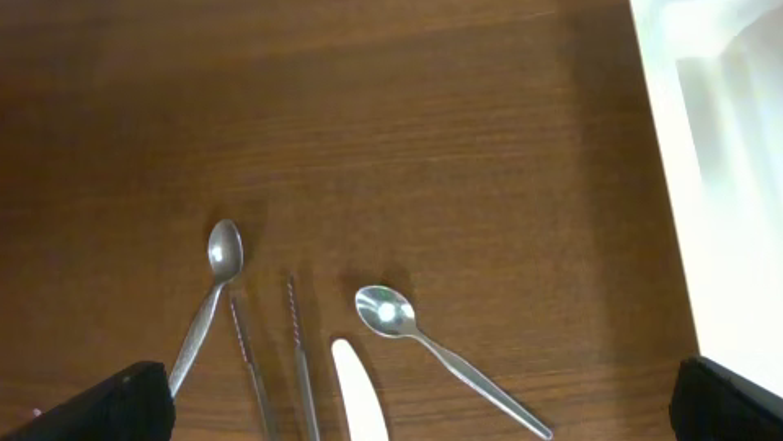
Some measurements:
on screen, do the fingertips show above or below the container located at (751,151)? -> below
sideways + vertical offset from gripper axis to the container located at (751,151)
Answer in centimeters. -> right 20.1, then down 4.4
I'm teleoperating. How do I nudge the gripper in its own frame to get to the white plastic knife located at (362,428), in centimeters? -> left 3.9, then down 19.3, then forward 15.7
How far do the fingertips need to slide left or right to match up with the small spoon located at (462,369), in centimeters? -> right 2.2
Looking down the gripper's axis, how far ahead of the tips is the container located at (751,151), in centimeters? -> 23.7
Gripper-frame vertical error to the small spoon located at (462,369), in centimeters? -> down 16.1
